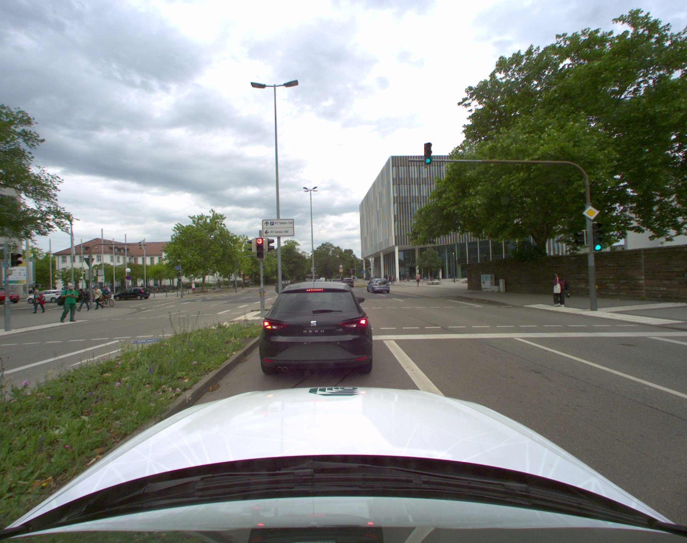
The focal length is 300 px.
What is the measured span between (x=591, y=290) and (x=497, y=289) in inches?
266

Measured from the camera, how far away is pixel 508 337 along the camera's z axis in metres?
7.21

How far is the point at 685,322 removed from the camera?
8908 millimetres

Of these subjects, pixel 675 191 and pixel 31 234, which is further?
pixel 31 234

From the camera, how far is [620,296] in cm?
1467

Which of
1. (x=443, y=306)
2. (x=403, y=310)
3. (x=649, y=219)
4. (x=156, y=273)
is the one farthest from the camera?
(x=156, y=273)

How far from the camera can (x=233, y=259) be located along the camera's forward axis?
43296 millimetres

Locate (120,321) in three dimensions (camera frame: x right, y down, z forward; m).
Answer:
(-10.46, 2.32, 13.29)

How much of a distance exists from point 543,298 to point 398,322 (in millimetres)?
11502

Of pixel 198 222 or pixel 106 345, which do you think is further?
pixel 198 222

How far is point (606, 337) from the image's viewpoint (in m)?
7.19

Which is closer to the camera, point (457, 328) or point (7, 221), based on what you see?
point (457, 328)

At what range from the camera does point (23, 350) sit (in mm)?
7411

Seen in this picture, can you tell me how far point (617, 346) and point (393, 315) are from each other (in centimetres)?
650

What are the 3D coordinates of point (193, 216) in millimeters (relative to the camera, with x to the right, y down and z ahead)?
(-22183, -7977, 42637)

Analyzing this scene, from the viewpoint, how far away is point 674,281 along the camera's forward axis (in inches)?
500

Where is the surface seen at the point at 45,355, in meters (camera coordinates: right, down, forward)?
(-6.97, 1.93, 6.55)

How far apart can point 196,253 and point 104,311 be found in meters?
23.1

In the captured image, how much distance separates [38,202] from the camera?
74.0 ft

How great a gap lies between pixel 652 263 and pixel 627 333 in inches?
342

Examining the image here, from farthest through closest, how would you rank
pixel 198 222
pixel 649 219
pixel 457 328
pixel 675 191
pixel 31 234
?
pixel 198 222 → pixel 31 234 → pixel 649 219 → pixel 675 191 → pixel 457 328

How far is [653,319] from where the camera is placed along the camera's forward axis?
971cm

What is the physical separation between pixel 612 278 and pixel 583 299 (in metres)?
1.54
